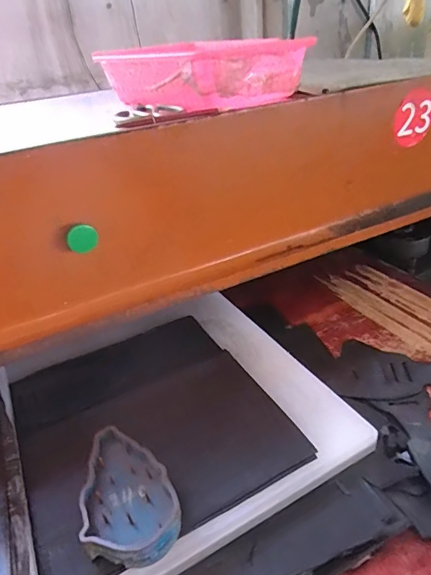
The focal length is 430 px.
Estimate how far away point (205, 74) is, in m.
0.663
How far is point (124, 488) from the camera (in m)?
0.448
